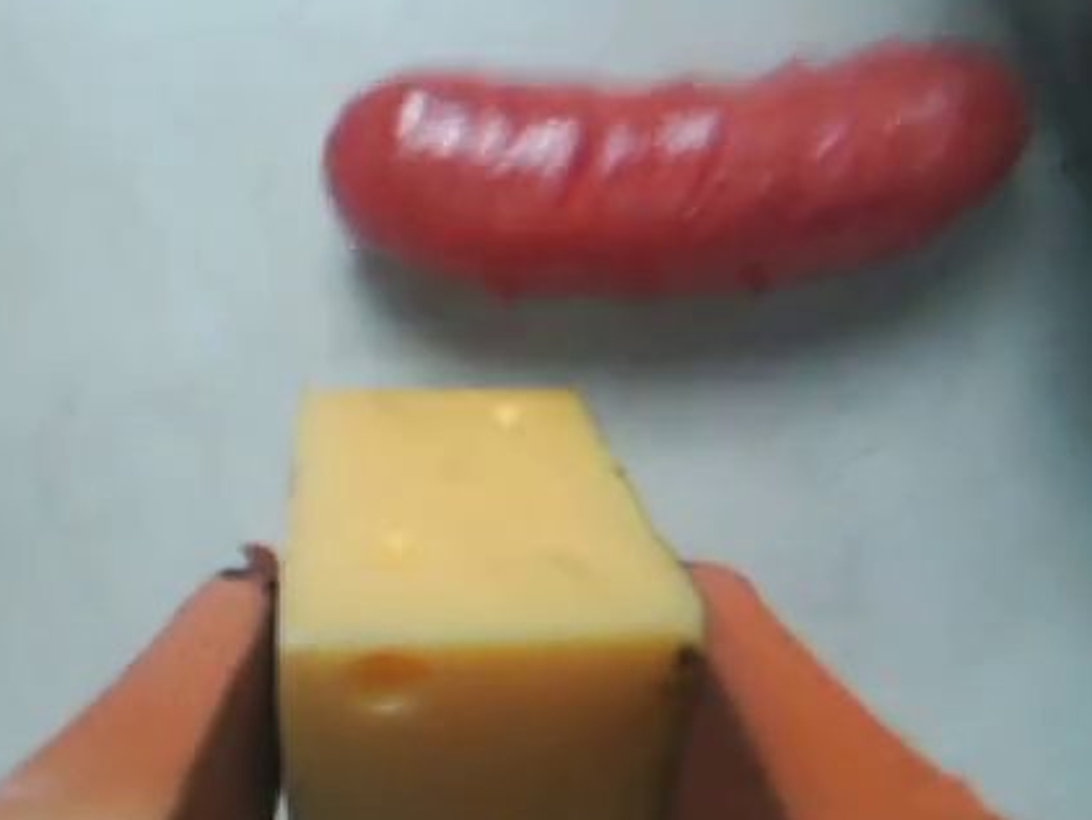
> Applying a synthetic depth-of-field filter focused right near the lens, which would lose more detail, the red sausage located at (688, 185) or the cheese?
the red sausage
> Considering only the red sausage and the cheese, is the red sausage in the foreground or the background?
the background
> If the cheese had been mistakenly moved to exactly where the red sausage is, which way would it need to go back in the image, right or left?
left
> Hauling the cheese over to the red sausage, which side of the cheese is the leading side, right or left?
right
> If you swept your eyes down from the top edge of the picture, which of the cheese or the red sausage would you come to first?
the red sausage
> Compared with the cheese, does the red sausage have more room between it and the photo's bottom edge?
yes
